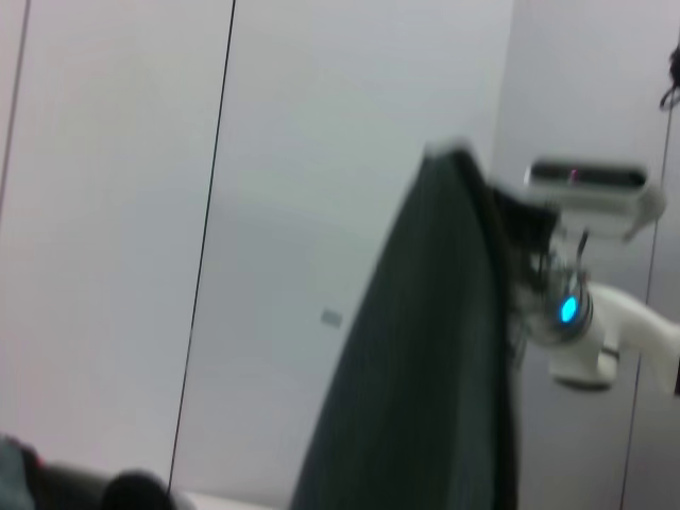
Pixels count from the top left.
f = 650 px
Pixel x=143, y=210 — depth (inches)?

32.7 in.

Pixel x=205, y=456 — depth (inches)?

35.8 in.

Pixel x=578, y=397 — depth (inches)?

56.3 in.

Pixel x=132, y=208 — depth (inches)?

32.5 in.

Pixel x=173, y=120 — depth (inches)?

33.2 in.

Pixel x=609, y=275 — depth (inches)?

56.7 in.

